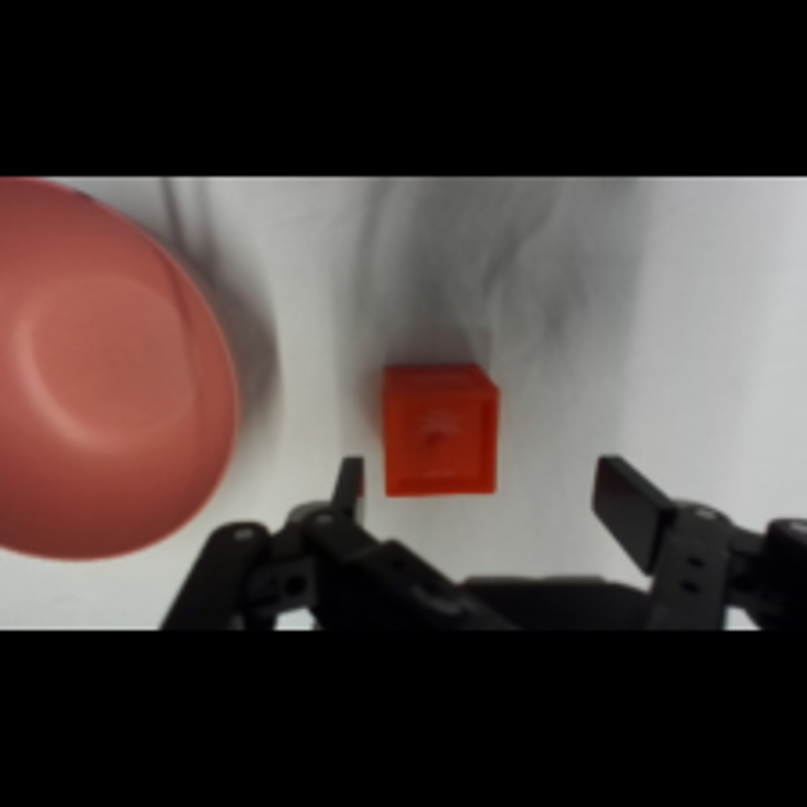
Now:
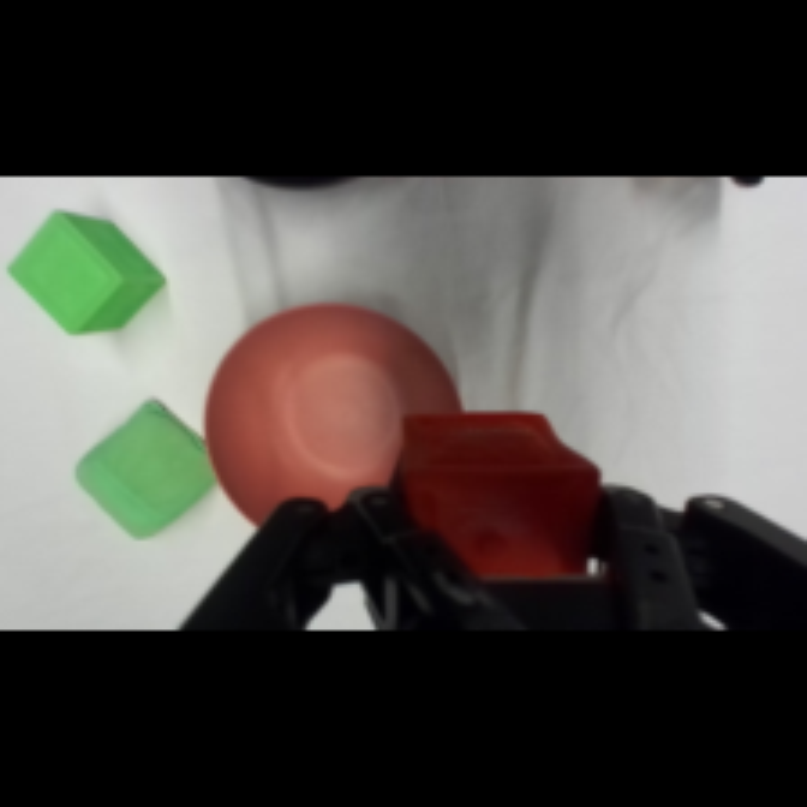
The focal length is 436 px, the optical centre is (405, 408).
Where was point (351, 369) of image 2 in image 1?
[118, 294]
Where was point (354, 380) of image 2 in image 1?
[124, 311]
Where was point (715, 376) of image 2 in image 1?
[614, 362]
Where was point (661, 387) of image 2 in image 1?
[545, 369]
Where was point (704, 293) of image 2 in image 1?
[612, 247]
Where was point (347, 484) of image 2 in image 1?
[116, 457]
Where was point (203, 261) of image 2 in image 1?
out of view
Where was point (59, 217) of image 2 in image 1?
out of view
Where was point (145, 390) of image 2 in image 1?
out of view
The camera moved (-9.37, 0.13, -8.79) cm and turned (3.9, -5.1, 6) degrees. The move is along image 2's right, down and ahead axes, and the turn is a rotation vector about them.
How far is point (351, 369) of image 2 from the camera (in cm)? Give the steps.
Same point in image 1: (118, 294)
Lens distortion: small
With the camera's turn undone = (118, 294) rotated by (-3.9, 5.1, -6) degrees = (166, 357)
Parallax in x = 166 - 351 = -185 px
Pixels from centre = 166 - 405 = -239 px
Depth = (focal length * move right - pixels from centre * move ahead) / parallax = (436 * (-9.37) - (-239) * (-8.79)) / (-185) = (-4085.32 - 2100.81) / (-185) = -6186.13 / (-185) = 33.4 cm
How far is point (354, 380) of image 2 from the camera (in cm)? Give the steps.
Same point in image 1: (124, 311)
Lens distortion: small
With the camera's turn undone = (124, 311) rotated by (-3.9, 5.1, -6) degrees = (172, 372)
Parallax in x = 172 - 354 = -182 px
Pixels from centre = 172 - 405 = -233 px
Depth = (focal length * move right - pixels from centre * move ahead) / parallax = (436 * (-9.37) - (-233) * (-8.79)) / (-182) = (-4085.32 - 2048.07) / (-182) = -6133.39 / (-182) = 33.7 cm
